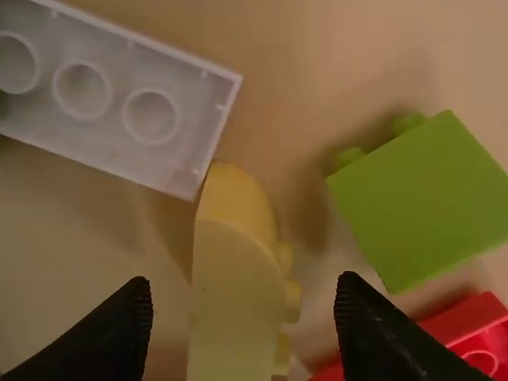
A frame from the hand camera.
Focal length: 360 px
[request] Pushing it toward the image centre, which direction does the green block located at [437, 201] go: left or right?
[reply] Left
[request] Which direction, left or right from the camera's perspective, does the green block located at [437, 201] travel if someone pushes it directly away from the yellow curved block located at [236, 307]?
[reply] Right
